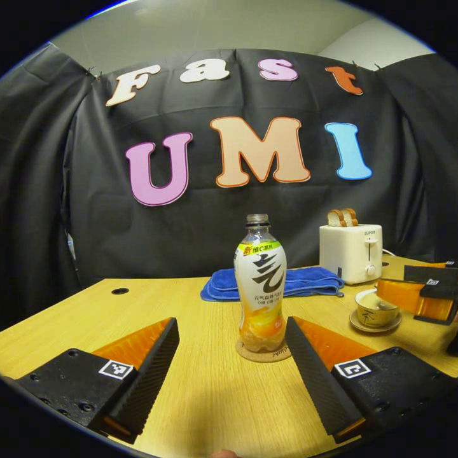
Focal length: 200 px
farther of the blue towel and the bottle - the blue towel
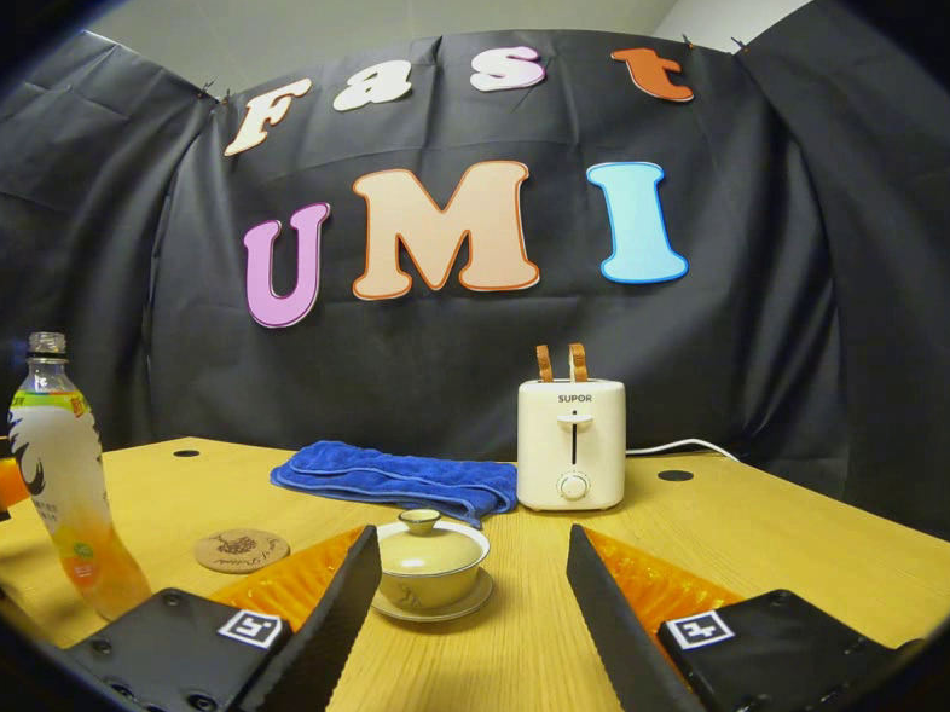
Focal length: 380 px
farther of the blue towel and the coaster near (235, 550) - the blue towel
